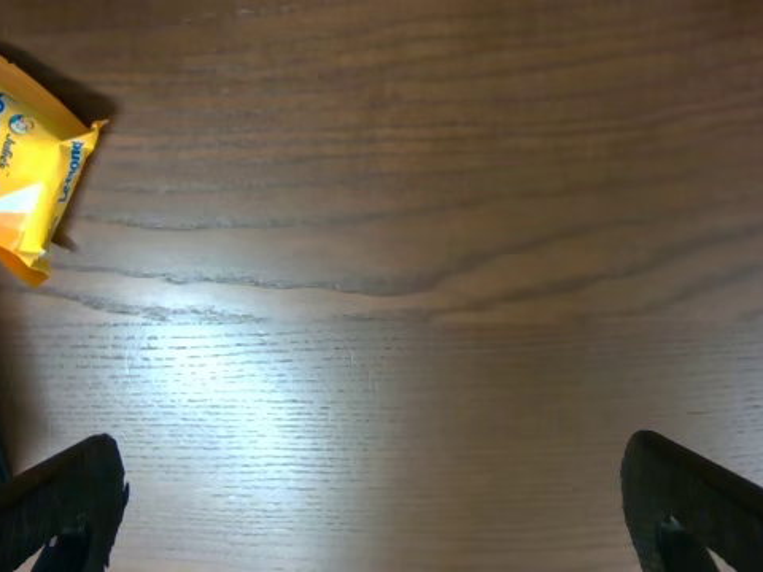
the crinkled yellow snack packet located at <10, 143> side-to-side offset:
left 14 cm
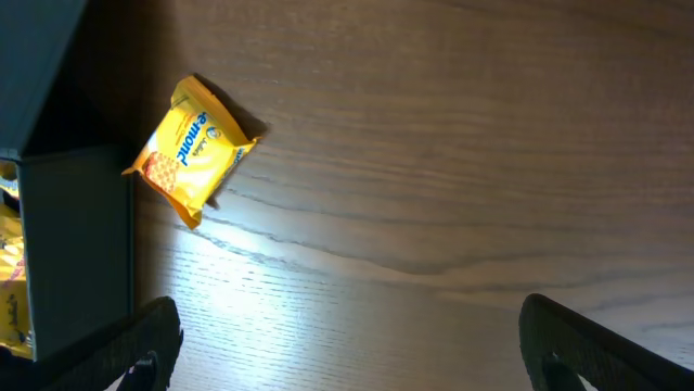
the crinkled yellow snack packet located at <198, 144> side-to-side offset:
left 9 cm
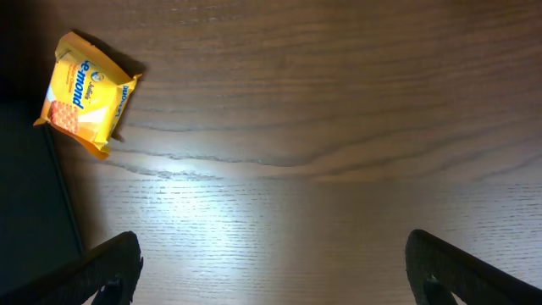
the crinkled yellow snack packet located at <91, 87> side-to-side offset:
left 13 cm
